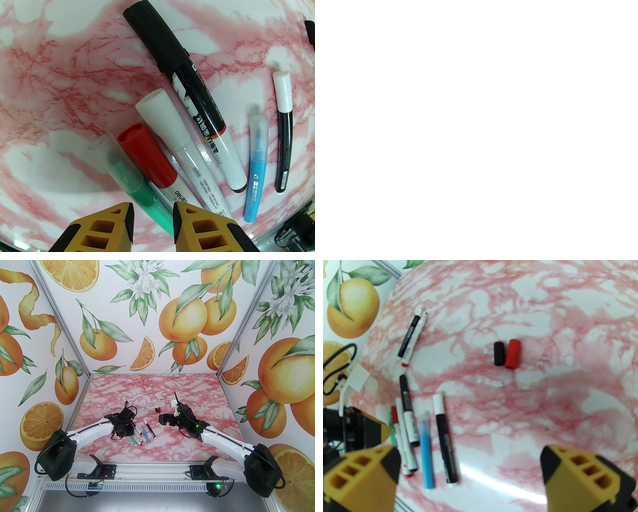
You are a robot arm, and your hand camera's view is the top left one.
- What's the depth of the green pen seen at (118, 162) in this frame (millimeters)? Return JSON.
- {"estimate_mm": 84}
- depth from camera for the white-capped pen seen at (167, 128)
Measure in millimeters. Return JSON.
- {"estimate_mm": 82}
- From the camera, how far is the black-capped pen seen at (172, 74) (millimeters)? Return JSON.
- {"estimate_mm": 77}
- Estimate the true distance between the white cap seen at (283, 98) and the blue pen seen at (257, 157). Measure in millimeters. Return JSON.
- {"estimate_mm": 51}
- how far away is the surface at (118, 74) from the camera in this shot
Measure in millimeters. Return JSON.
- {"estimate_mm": 82}
